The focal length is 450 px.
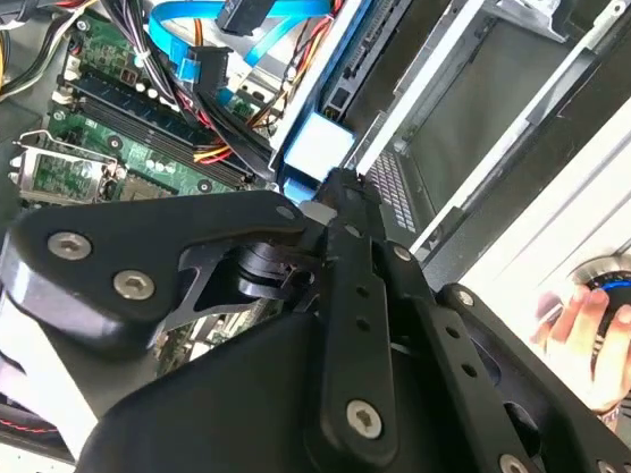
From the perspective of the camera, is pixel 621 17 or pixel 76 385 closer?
pixel 76 385

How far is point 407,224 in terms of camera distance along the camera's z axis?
0.833ft

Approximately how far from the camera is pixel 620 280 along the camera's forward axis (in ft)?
1.298

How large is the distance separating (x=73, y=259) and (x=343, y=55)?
0.150m

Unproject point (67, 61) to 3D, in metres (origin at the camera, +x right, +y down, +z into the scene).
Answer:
(-0.173, -0.122, 0.310)

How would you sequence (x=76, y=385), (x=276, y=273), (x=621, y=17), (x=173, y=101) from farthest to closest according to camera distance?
(x=173, y=101)
(x=621, y=17)
(x=276, y=273)
(x=76, y=385)

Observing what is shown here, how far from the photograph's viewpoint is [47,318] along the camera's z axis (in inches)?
2.60

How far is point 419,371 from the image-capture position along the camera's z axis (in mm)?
88

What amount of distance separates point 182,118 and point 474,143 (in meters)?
0.203

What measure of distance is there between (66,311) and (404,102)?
0.511 feet

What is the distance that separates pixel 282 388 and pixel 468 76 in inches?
11.24

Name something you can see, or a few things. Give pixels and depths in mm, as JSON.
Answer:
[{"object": "round knob", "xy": [621, 288], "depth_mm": 393}, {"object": "blue carrier", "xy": [320, 148], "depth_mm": 195}]

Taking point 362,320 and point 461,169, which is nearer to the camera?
point 362,320

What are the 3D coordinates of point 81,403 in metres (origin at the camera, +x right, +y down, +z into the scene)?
(-0.032, 0.023, 0.062)

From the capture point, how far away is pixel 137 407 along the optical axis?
5.7cm

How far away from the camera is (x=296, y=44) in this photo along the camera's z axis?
0.283 m

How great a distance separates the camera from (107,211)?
82 mm

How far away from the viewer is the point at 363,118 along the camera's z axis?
7.55 inches
